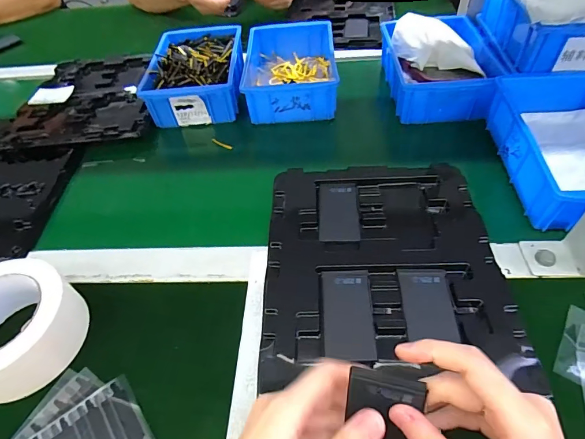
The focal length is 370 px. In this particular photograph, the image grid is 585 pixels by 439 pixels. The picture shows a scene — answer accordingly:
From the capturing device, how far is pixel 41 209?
468 mm

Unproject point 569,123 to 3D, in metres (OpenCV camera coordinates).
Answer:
(0.352, -0.122, 0.470)

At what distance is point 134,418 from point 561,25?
58.7 centimetres

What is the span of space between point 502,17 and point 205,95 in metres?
0.43

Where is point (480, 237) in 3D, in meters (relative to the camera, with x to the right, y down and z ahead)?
(0.190, 0.018, 0.373)

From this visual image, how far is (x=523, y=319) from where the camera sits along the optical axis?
0.32m

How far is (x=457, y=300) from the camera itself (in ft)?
1.10

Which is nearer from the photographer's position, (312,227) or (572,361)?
(572,361)

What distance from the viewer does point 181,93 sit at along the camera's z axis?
1.757 ft

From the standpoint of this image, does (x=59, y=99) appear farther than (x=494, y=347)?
Yes

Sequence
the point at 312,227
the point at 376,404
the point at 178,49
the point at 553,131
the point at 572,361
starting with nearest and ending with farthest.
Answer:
1. the point at 376,404
2. the point at 572,361
3. the point at 312,227
4. the point at 553,131
5. the point at 178,49

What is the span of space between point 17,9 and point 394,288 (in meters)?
1.18

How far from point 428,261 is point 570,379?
0.14 m

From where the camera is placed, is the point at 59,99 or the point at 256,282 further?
the point at 59,99

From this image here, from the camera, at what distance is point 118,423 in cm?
30.0

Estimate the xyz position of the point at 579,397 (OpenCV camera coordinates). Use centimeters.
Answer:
(21.9, 13.6, 28.2)

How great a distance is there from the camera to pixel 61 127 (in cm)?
57.0

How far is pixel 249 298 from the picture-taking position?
36.4 cm

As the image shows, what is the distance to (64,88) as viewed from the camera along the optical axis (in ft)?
2.14

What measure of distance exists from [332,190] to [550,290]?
23.6 centimetres

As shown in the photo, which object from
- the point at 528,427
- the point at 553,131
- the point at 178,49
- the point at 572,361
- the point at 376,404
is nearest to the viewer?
the point at 528,427

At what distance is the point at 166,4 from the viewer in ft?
2.76

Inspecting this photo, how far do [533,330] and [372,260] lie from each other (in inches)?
5.78
